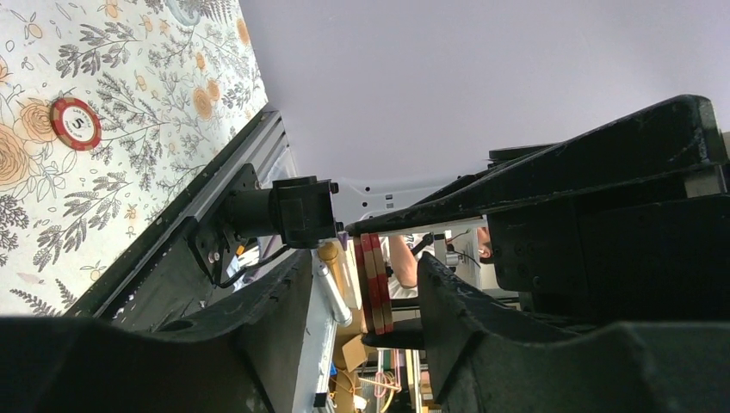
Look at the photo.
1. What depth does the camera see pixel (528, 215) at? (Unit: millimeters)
approx. 164 millimeters
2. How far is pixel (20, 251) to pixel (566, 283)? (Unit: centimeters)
approx. 31.0 centimeters
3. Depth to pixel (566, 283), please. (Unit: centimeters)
approx. 15.0 centimeters
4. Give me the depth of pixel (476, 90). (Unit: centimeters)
approx. 69.5 centimeters
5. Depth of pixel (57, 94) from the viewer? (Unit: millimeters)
approx. 267 millimeters
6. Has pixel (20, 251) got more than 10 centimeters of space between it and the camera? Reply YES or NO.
YES
